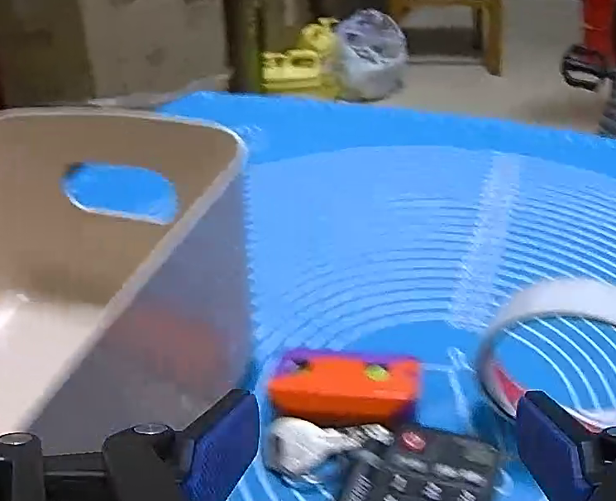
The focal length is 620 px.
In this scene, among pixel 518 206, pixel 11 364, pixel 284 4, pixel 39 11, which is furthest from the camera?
pixel 284 4

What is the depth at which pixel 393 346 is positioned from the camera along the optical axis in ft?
1.052

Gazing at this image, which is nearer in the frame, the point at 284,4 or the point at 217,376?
the point at 217,376

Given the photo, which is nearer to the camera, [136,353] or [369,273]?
[136,353]

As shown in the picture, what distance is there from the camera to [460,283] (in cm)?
36.0

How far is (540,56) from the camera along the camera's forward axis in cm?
205.5

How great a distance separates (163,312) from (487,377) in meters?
0.142

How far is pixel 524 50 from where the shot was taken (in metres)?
2.128

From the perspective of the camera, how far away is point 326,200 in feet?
1.464

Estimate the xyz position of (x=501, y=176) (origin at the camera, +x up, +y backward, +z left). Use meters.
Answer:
(0.058, -0.458, -0.148)

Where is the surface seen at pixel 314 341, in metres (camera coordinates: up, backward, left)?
(-0.048, -0.330, -0.003)

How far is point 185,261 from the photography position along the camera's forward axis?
21.4cm

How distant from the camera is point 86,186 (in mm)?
497

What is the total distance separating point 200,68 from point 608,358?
39.78 inches

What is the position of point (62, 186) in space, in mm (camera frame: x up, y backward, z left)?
(37, -338, 144)

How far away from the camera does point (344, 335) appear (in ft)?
1.091

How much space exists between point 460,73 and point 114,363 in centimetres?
195.0

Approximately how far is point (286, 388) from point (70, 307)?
6.47 inches

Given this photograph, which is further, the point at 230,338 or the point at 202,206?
the point at 230,338

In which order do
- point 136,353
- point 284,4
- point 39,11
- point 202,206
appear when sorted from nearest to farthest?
1. point 136,353
2. point 202,206
3. point 39,11
4. point 284,4

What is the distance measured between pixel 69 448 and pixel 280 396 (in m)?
0.129

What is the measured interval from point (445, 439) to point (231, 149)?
157 millimetres

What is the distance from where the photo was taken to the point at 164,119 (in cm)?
29.2
